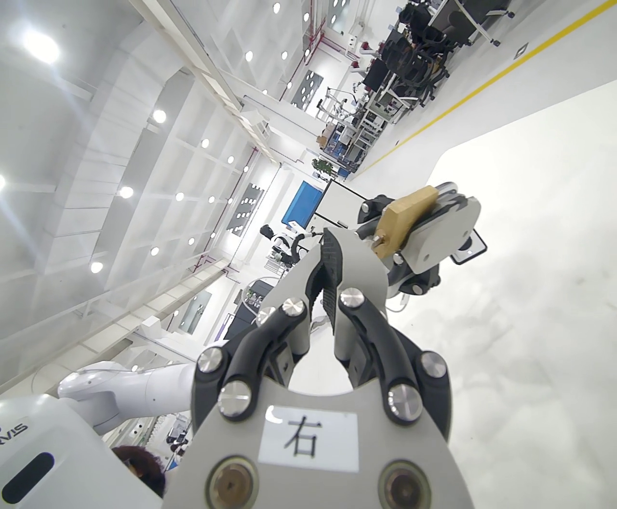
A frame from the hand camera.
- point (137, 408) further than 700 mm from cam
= No.
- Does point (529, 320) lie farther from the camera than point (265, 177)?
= No.
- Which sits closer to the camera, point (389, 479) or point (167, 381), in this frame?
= point (389, 479)
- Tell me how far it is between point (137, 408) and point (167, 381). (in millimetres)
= 89
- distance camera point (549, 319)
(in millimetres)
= 214
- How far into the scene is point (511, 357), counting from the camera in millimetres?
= 231
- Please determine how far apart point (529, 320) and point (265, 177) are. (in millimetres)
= 7483
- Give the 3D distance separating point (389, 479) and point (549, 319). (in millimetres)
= 274
